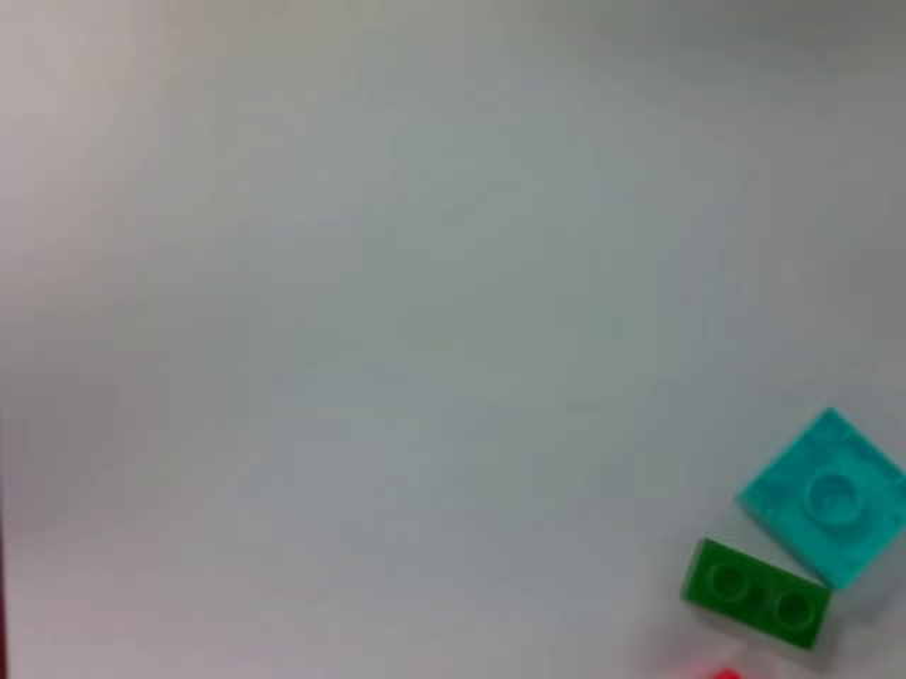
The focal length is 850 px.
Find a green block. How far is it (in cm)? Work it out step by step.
Location: (753, 596)
Edges: (744, 624), (769, 565)
Span in the image = √((769 - 744)² + (624 - 565)²) = 64 px
Actual span ≈ 1.5 cm
Distance from the camera = focal length · actual span / span in the image = 850 · 1.5 / 64 = 19.9 cm
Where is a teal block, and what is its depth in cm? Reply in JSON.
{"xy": [824, 495], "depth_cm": 21.5}
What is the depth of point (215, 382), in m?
0.247
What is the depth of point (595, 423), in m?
0.233
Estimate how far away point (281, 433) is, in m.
0.241
